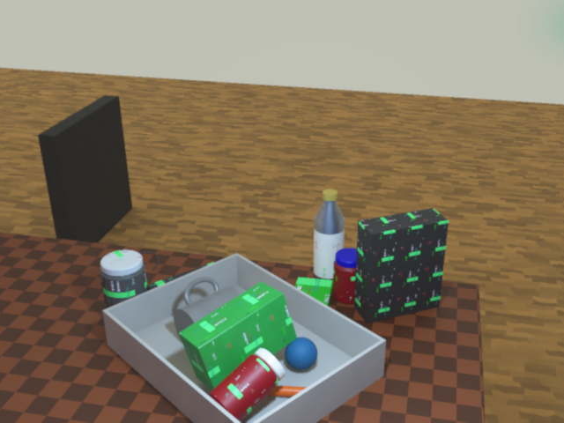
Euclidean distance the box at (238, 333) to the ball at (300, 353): 0.123 meters
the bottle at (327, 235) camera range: 1.353 meters
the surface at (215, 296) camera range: 1.220 meters
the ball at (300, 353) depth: 1.123 meters
